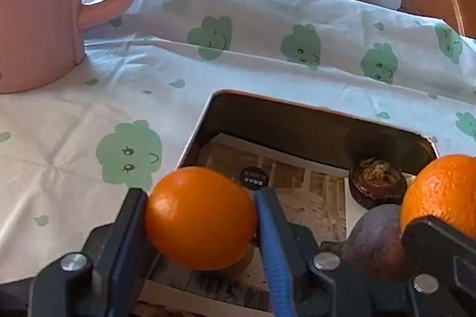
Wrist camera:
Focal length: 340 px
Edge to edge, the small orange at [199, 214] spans four centimetres.
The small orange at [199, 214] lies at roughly ten centimetres from the camera.
